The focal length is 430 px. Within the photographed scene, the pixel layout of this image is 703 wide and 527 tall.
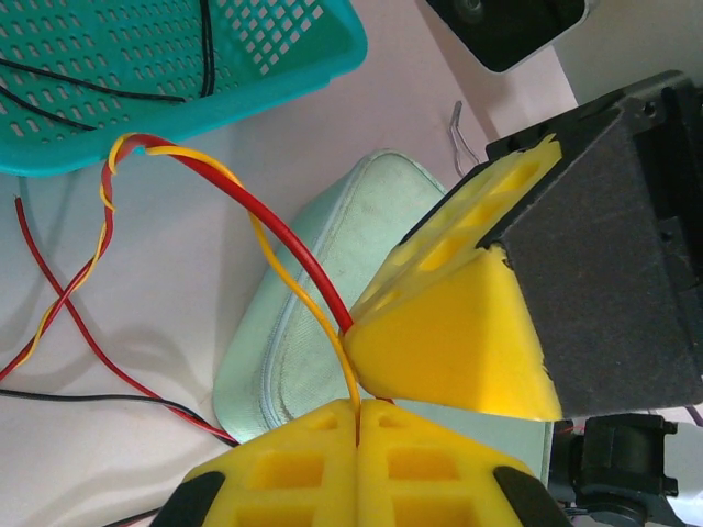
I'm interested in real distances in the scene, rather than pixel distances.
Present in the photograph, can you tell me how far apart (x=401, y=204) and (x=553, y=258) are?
9.65 inches

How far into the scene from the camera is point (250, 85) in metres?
0.246

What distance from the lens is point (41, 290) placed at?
25.0 cm

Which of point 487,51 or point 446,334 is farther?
point 487,51

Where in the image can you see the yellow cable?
[294,288]

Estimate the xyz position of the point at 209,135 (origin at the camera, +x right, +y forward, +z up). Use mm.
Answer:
(-112, 338, 100)

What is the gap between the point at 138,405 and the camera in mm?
265

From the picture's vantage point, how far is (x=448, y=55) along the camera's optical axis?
22.79 inches

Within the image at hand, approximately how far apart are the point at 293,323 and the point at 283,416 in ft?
0.163

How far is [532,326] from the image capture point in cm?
7.7

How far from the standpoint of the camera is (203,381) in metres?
0.292

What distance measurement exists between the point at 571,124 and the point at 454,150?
454mm

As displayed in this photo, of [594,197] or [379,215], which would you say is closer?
[594,197]

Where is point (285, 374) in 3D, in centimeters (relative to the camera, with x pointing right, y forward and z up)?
(-3.6, 23.1, -6.0)

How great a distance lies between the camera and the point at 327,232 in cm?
27.6

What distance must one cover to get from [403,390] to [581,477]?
0.371m

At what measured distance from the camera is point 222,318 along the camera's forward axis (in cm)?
31.0

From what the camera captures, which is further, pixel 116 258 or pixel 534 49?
pixel 116 258
